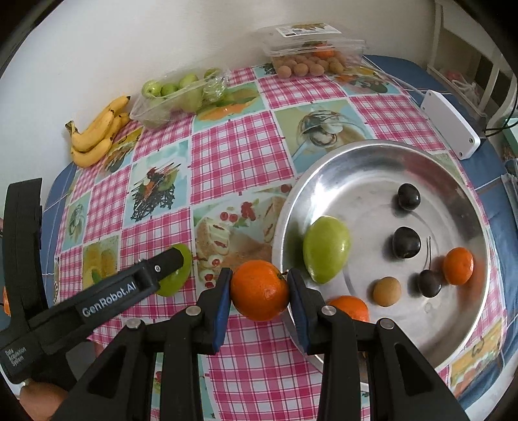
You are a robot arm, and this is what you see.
(1) Pulling the silver plate at x=350, y=168 toward the side edge of the photo it's closest to: right or left?
Solution: right
(2) Would cropping away the left half of this picture keep the part of the silver plate at x=350, y=168 in view?
Solution: yes
